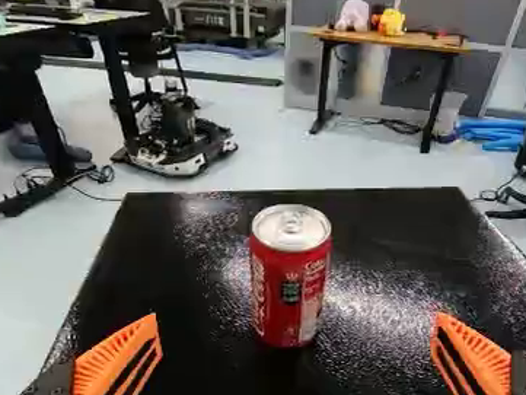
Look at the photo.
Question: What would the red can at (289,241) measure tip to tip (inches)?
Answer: 4.4 inches

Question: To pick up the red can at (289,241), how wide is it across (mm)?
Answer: 53 millimeters

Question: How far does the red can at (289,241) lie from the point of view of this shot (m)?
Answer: 0.234 meters

